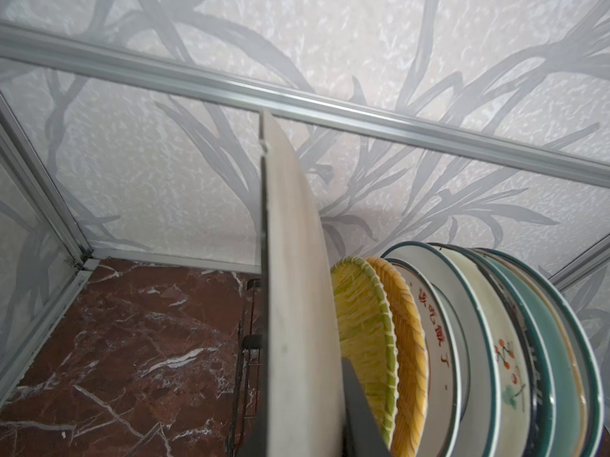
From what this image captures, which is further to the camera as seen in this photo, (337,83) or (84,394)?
(84,394)

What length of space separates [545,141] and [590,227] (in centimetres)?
31.3

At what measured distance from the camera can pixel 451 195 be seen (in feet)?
1.682

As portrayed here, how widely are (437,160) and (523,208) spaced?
254 mm

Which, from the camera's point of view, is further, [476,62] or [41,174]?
[41,174]

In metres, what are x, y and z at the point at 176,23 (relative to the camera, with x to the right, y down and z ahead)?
(-0.162, -0.245, 0.335)

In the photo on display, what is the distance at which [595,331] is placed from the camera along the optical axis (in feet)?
1.944

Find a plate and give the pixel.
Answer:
[294,316]

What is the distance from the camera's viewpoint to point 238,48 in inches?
13.86

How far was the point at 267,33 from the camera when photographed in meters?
0.340

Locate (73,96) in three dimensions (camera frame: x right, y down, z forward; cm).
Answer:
(-34.1, -18.2, 39.6)

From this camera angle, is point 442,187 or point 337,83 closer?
point 337,83

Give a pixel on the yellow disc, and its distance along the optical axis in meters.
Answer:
(366,336), 0.202 meters

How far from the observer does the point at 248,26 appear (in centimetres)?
33.5

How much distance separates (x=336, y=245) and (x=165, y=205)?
1.232 feet

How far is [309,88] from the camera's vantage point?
0.384m

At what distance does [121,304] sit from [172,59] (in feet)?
1.413

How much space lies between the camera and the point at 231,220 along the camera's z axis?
562 mm

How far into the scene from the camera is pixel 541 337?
0.167m
